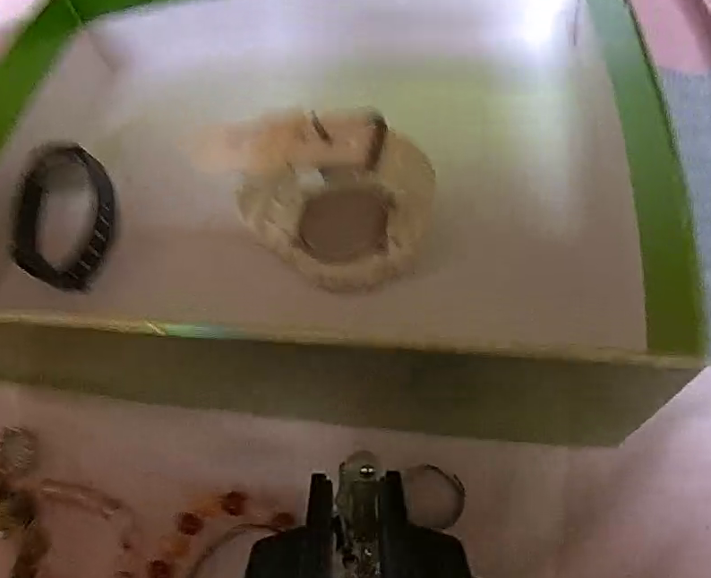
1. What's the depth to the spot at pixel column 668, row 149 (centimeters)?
12.0 centimeters
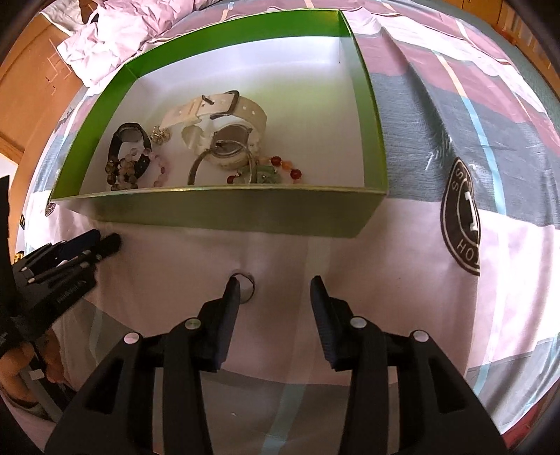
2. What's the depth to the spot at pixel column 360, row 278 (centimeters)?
13.0 centimeters
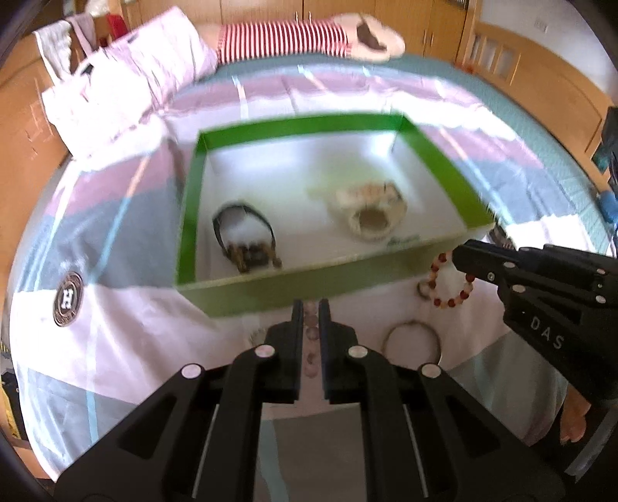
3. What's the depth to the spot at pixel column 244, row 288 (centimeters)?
15.6 centimeters
